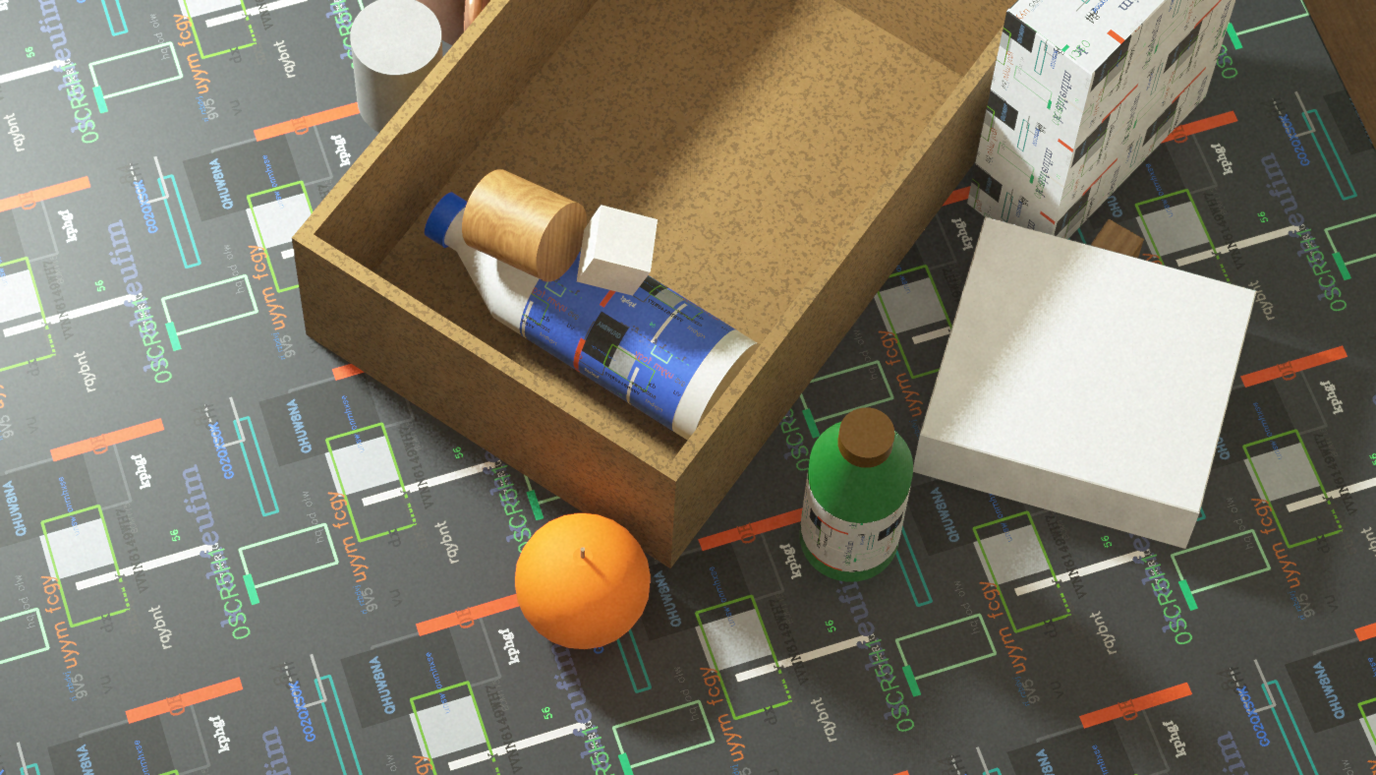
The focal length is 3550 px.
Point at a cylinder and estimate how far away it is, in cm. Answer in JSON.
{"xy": [524, 225], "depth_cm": 198.4}
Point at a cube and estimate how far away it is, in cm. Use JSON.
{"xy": [616, 250], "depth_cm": 197.9}
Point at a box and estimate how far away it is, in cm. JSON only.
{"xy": [1085, 383], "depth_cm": 202.8}
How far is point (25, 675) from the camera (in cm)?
198.7
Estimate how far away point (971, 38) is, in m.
2.13
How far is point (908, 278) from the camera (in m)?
2.11
